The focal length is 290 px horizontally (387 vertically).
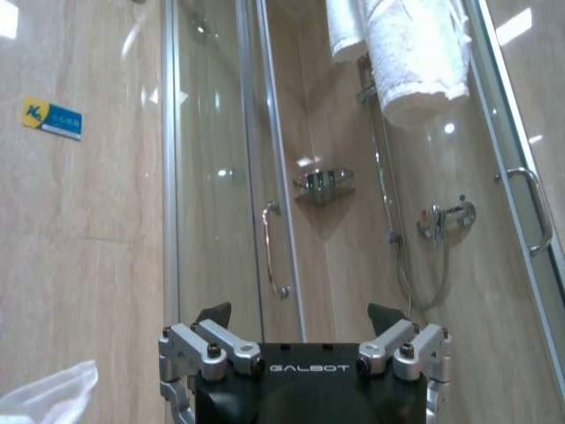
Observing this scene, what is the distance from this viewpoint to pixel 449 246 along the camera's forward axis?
1096mm

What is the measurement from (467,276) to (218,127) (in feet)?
3.13

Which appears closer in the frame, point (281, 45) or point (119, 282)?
point (119, 282)

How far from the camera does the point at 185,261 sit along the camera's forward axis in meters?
0.85

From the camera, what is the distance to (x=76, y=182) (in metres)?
0.77

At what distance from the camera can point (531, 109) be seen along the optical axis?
1005 millimetres

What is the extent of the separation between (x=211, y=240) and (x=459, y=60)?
0.62 m

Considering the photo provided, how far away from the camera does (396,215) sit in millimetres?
1262

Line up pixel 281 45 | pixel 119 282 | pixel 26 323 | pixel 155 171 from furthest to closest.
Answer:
pixel 281 45, pixel 155 171, pixel 119 282, pixel 26 323

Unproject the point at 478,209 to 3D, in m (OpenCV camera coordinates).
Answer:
(0.697, -0.015, 1.038)

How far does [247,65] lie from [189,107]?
0.37 m

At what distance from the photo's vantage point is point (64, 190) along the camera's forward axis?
2.445ft

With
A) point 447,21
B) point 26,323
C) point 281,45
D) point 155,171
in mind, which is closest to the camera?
point 447,21

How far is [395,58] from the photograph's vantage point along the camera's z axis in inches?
17.83

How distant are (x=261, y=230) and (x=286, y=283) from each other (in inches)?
4.11

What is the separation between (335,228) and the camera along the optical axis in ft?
4.92

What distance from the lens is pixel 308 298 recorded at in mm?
1331

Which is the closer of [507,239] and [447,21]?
[447,21]

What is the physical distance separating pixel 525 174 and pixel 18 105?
1.22 m

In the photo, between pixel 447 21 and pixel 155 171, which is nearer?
pixel 447 21

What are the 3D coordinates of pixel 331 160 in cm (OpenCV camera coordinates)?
(24.5, -22.3, 155.6)

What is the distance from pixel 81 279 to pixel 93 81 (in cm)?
44.2

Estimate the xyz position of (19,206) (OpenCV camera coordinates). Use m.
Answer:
(-0.630, -0.016, 0.678)
